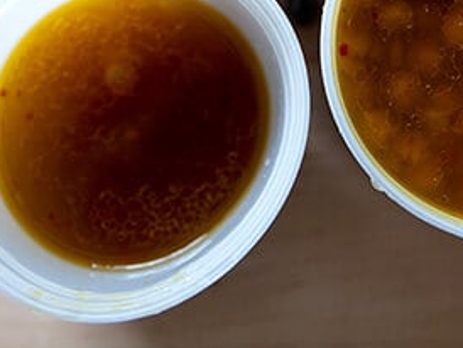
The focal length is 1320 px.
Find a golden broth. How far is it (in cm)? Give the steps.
Pixel: (127, 125)
Opposite edges: (22, 223), (232, 24)
Size in the image = sqrt((232 - 22)^2 + (223 - 24)^2) = 289 px
Physical size ≈ 9.2 cm
Distance from the camera = focal length * physical size / size in the image = 1320 * 9.2 / 289 = 42.0 cm
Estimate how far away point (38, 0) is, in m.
0.411
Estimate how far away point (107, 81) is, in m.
0.421
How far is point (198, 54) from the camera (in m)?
0.420
